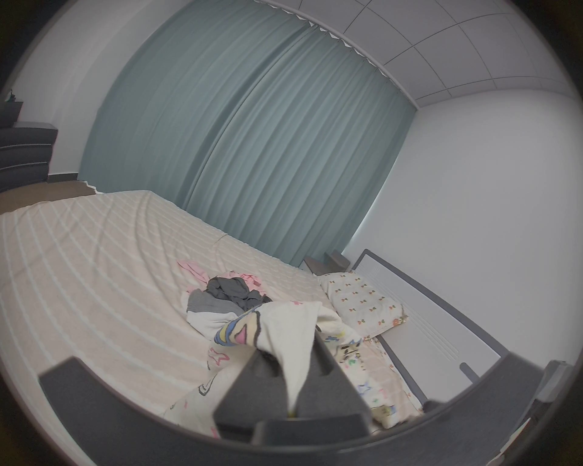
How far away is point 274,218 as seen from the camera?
1.507 meters

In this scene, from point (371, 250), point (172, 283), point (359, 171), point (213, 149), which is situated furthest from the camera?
point (359, 171)

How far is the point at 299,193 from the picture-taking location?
4.867 feet

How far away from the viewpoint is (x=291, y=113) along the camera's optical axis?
1.238 meters

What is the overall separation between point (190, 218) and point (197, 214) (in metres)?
0.295

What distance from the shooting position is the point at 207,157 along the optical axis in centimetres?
120.5

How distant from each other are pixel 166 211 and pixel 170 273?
0.658 meters

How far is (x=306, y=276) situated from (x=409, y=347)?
2.932 feet

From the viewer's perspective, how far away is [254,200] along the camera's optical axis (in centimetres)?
141.6

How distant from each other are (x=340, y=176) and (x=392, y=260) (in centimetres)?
94.0

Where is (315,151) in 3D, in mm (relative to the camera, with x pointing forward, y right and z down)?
(1389, 239, -769)

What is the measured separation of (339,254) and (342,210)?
492mm

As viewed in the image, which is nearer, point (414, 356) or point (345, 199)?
point (414, 356)

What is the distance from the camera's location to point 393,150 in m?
1.518

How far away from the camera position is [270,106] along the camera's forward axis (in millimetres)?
1186

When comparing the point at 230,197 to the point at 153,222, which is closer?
the point at 153,222

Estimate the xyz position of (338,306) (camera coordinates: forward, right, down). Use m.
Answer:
(0.937, 0.312, 0.482)

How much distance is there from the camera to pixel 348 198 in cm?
160.6

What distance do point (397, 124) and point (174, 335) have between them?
251.2cm

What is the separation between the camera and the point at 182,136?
3.616 ft

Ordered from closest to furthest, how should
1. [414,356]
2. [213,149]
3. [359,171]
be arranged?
[414,356] → [213,149] → [359,171]

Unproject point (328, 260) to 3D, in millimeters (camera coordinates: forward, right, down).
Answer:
(1723, 428, 317)

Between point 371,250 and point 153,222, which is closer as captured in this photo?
point 153,222
